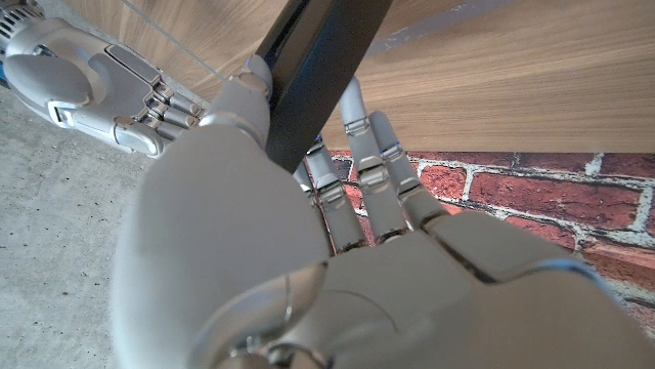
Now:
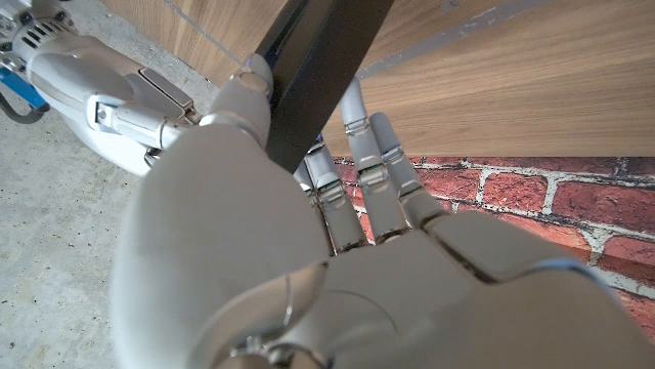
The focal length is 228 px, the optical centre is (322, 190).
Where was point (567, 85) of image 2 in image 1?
[470, 94]
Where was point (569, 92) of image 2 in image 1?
[472, 99]
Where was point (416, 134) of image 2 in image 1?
hidden
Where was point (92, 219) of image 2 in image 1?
[28, 218]
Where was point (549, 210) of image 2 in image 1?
[466, 197]
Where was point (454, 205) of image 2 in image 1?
hidden
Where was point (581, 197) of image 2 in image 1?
[489, 185]
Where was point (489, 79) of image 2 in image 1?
[414, 85]
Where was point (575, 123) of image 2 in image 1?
[481, 124]
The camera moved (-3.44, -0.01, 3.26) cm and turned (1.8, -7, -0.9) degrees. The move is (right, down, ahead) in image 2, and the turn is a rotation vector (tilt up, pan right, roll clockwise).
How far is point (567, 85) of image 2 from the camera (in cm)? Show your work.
Match in image 1: (470, 94)
Lens distortion: small, but non-square pixels can throw off triangulation
Depth ≈ 25.8 cm
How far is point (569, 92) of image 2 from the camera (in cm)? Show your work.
Match in image 1: (472, 99)
Lens distortion: small, but non-square pixels can throw off triangulation
Depth ≈ 26.4 cm
